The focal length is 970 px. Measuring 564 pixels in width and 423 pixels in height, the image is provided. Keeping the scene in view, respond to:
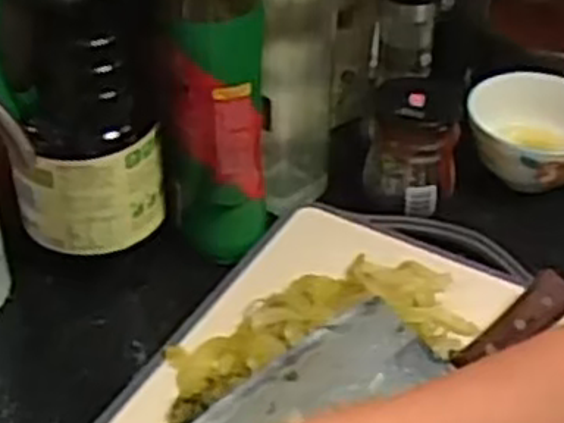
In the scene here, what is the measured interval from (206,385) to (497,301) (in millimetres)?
208

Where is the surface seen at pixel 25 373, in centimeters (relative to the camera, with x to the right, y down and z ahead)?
(-16.9, 10.7, 65.1)

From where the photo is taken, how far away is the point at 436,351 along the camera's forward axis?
2.009 feet

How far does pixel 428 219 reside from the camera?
0.733m

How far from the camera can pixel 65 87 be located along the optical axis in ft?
2.035

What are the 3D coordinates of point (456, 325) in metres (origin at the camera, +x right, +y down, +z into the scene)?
(0.114, 0.074, 0.642)

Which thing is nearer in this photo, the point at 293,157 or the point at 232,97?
the point at 232,97

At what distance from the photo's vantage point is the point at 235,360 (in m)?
0.601

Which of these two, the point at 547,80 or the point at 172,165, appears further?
the point at 547,80

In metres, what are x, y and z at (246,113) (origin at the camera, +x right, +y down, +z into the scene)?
(-0.024, -0.064, 0.639)

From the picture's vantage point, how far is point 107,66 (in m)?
0.610

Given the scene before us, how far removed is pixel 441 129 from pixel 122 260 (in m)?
0.253

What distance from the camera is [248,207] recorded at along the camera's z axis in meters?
0.696

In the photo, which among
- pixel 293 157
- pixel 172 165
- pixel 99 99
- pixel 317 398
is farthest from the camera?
pixel 293 157

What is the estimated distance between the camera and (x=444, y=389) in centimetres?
39.0

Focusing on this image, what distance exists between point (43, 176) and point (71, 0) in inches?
4.86

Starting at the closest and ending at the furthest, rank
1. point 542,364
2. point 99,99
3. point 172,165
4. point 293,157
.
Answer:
point 542,364 < point 99,99 < point 172,165 < point 293,157

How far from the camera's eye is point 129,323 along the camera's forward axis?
0.684m

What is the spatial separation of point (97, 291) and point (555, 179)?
0.355 m

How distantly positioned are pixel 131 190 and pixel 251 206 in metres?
0.087

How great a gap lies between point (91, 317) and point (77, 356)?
35 mm

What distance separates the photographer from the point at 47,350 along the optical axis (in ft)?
2.196

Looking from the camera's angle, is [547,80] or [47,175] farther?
[547,80]
